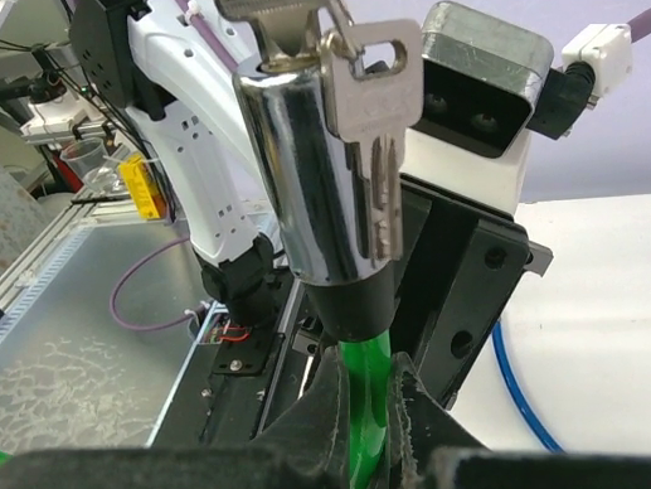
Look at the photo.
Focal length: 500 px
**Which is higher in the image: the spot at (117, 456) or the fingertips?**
In the image, the fingertips appear higher than the spot at (117, 456).

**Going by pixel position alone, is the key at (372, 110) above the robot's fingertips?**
Yes.

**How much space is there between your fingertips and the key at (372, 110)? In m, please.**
The gap is 0.082 m.

